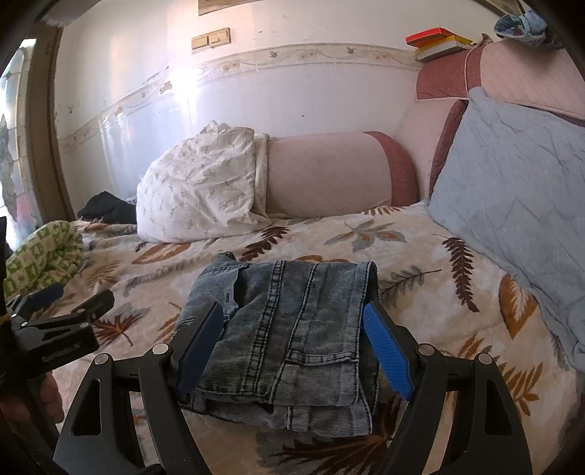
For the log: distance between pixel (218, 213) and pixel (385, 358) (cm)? Roughly 47.9 cm in a straight line.
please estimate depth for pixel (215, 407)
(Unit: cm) It's roughly 14.2 cm from the lens.
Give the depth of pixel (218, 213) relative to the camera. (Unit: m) It's about 0.497 m away.
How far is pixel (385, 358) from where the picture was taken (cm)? Close to 8.1 cm.
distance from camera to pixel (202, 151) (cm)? It's about 55.9 cm away.
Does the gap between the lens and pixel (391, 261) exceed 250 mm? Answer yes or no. Yes.
